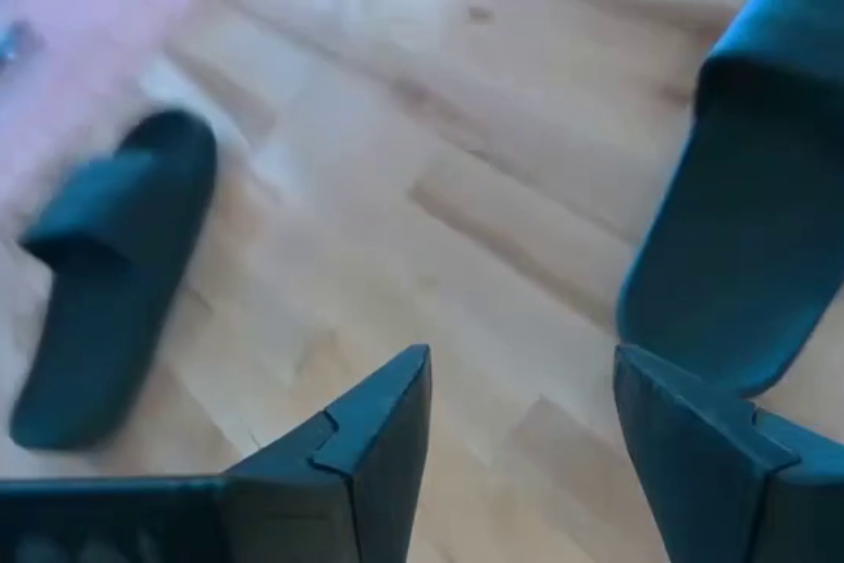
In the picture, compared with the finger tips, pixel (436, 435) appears lower.
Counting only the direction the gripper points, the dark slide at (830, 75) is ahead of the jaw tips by 11.0 cm.
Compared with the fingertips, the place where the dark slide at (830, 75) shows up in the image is higher.
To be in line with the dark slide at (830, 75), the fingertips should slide 11.9 cm to the right.
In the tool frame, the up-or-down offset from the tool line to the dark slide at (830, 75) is 6.2 cm up.
